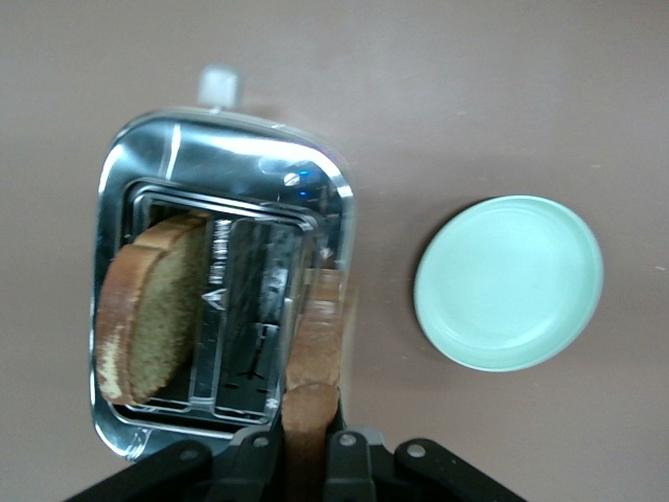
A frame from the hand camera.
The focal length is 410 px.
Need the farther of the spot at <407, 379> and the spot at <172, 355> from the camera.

spot at <407, 379>

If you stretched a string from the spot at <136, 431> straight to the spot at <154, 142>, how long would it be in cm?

19.1

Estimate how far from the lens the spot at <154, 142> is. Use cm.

22.0

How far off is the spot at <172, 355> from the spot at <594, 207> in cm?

43.7

